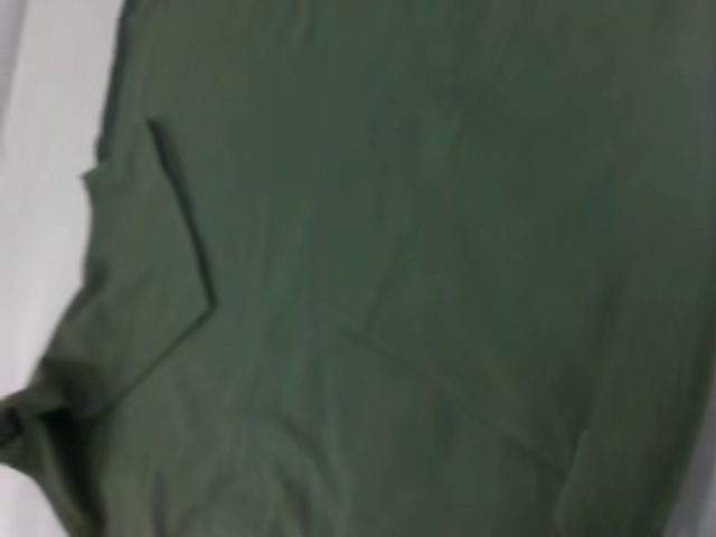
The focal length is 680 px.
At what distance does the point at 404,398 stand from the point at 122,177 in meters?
0.349

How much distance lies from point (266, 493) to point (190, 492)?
0.069 meters

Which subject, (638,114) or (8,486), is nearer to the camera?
(638,114)

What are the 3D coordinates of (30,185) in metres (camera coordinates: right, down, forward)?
(-0.347, -0.088, 0.711)

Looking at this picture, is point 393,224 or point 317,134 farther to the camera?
point 317,134

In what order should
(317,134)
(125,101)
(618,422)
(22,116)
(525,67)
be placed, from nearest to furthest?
(618,422), (525,67), (317,134), (125,101), (22,116)

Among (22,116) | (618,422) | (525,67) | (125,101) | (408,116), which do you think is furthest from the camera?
(22,116)

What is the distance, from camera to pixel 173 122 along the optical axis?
0.504 meters

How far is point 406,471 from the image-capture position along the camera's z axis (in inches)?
11.08

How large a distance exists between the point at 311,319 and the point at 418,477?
4.10 inches

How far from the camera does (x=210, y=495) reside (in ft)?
1.224

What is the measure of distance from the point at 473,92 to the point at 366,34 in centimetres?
9.3

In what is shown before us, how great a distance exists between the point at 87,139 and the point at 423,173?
431 mm

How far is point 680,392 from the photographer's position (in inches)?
8.39

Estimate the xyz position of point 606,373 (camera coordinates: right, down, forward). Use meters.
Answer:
(0.082, 0.035, 0.230)

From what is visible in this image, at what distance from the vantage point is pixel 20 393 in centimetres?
52.1

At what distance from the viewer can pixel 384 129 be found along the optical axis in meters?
0.337

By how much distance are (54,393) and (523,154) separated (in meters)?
0.406

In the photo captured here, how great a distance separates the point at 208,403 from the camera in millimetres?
395

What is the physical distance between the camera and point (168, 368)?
0.435 meters

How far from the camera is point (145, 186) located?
20.06 inches

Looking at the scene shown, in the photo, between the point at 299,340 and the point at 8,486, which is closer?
the point at 299,340

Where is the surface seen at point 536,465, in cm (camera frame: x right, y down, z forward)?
(6.1, 6.9, 24.1)
